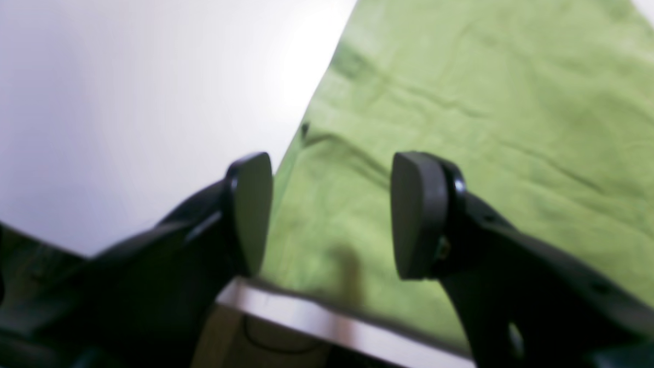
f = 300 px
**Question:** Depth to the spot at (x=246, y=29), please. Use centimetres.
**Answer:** It's 18.8 cm away.

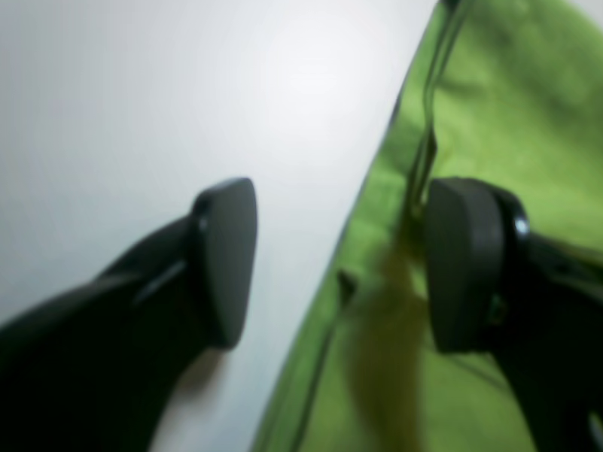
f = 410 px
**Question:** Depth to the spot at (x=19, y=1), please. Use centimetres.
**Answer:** It's 13.8 cm away.

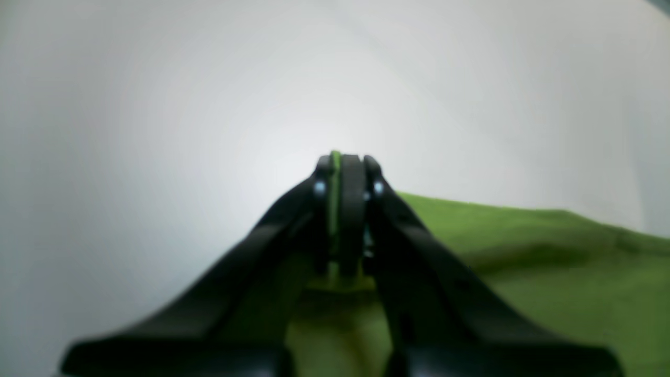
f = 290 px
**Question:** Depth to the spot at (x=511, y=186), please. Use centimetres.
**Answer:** It's 19.7 cm away.

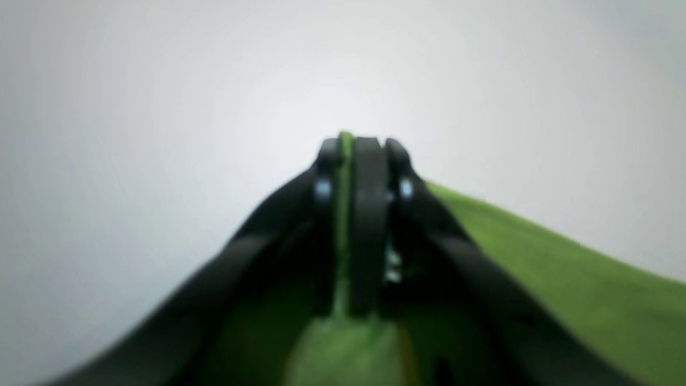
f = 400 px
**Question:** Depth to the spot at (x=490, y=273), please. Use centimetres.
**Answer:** It's 7.4 cm away.

